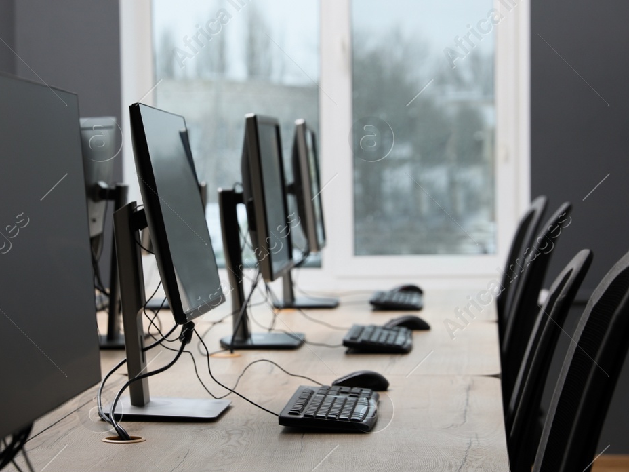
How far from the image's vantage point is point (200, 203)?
1.88 m

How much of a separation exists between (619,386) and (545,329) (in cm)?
248

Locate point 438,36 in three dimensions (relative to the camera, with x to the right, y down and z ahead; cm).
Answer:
(57, -92, 427)

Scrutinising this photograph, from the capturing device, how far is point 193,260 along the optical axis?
1.67 m

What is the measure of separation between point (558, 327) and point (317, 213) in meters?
1.87

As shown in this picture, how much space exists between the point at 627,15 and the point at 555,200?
0.81m

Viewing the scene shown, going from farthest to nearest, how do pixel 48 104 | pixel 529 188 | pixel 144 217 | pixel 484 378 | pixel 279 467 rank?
pixel 529 188 > pixel 484 378 > pixel 144 217 > pixel 279 467 > pixel 48 104

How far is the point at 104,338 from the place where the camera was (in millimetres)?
2523

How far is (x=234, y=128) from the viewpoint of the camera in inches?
172

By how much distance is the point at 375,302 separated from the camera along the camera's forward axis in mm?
3206

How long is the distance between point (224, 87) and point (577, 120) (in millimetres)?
1610

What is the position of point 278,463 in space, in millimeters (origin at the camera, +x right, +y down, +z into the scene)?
(-54, 348, 1366)

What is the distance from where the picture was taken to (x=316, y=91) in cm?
434

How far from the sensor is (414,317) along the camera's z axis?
2765mm

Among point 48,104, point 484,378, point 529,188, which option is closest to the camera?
point 48,104

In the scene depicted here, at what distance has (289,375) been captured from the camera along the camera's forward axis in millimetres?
2061

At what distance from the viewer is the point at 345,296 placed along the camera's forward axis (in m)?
3.64

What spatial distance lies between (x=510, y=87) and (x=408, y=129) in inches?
19.2

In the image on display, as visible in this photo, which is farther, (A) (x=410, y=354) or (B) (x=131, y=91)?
(B) (x=131, y=91)

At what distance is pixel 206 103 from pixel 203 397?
2731 millimetres

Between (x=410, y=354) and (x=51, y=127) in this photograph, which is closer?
(x=51, y=127)

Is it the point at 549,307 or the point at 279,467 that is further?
the point at 549,307

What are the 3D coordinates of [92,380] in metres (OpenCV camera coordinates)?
(-0.28, 0.18, 1.10)
